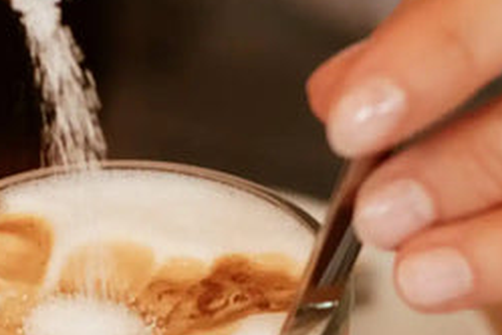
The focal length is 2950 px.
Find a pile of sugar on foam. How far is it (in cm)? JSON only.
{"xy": [83, 327], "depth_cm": 49.5}
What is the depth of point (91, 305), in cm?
50.0
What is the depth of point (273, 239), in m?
0.511
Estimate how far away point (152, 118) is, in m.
0.930
